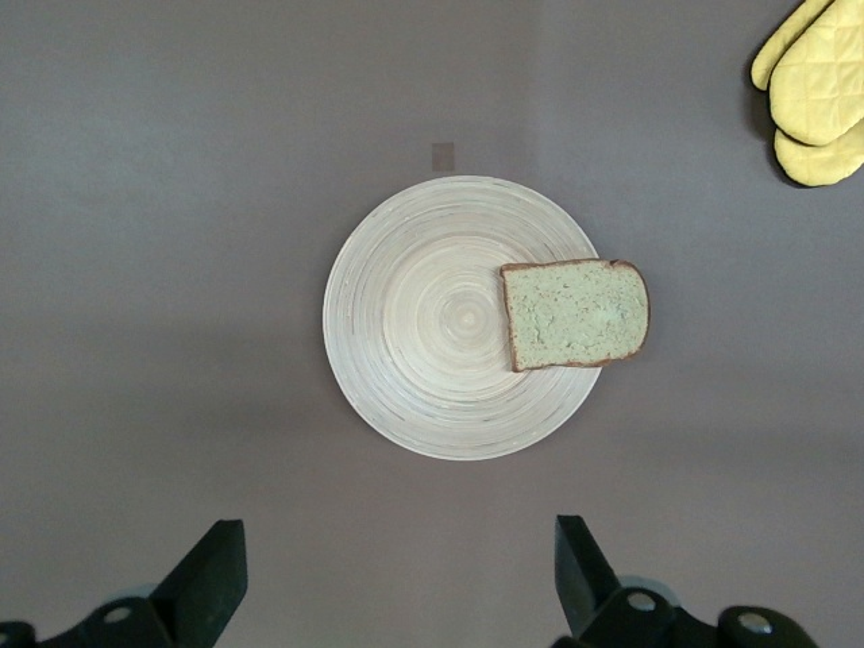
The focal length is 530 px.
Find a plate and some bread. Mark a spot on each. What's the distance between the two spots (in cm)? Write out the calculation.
Plate: at (432, 358), depth ≈ 58.1 cm
Bread: at (573, 312), depth ≈ 53.2 cm
Difference across the image ≈ 15.1 cm
Depth difference = 58.1 − 53.2 = 4.9 cm
Distance = √(difference across the image² + depth difference²) = √(15.1² + 4.9²) = 15.9 cm
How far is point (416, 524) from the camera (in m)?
0.62
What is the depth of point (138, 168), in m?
0.56
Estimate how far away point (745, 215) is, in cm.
56.5
